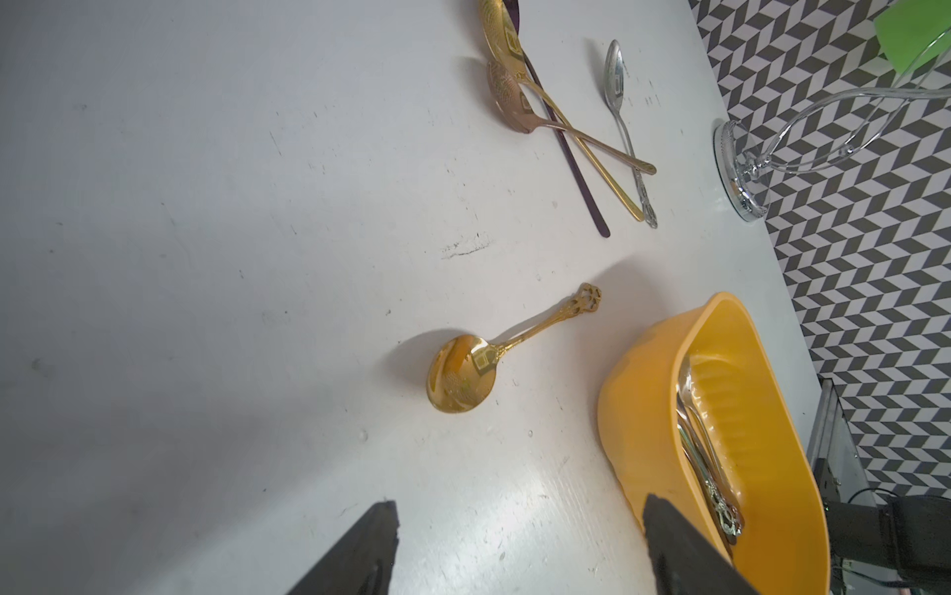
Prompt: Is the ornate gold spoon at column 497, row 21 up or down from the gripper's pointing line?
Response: Up

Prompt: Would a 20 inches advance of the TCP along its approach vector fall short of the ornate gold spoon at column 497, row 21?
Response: No

